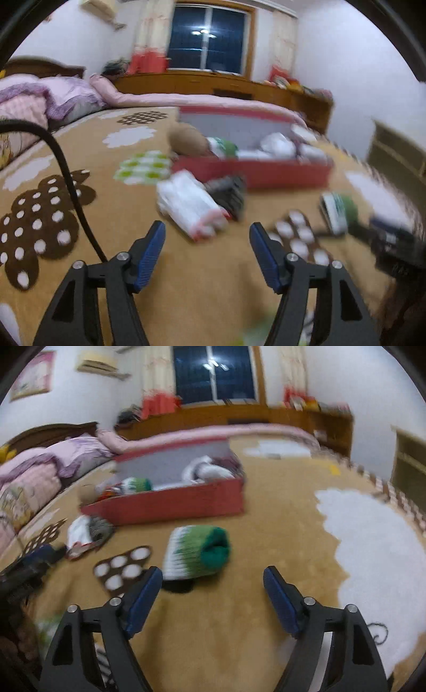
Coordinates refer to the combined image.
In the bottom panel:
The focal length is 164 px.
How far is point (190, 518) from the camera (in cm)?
20.2
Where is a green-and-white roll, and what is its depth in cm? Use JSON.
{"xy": [137, 484], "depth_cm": 25.8}
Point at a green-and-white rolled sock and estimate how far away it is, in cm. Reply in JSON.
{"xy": [197, 553], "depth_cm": 11.9}
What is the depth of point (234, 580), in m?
0.13
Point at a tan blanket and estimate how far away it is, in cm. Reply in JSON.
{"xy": [279, 546], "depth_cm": 14.7}
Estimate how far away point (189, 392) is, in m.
2.02
